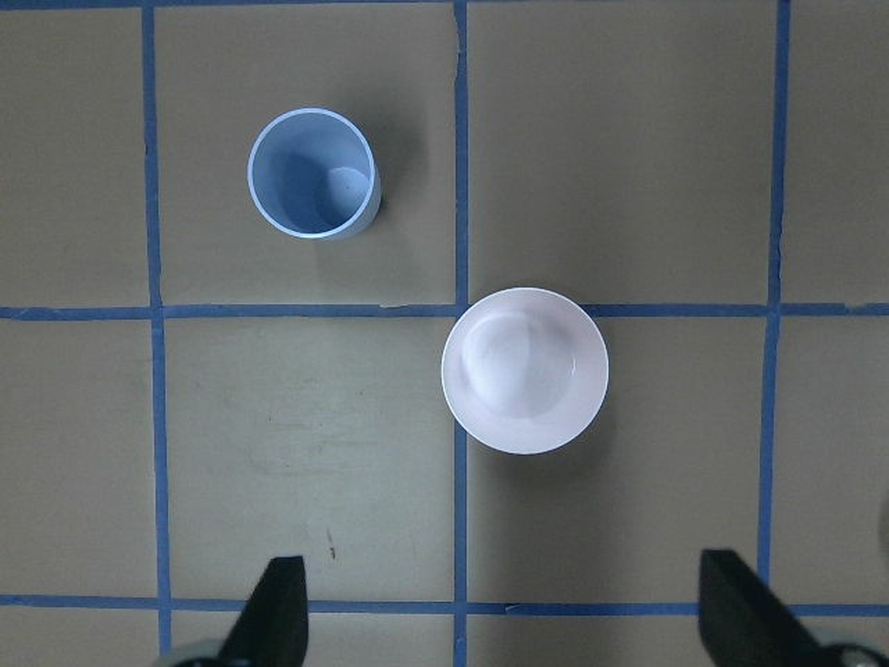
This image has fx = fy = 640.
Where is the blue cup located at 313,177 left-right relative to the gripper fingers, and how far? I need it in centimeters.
left 11.7 cm

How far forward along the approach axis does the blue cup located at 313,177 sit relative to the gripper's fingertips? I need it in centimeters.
approximately 34.3 cm

